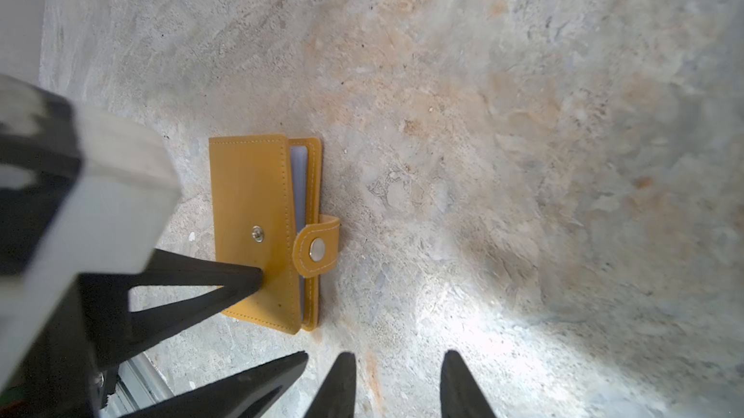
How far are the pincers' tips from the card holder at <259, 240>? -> 12.4 cm.
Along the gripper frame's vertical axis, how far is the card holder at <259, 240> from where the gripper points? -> Down 2.6 cm.
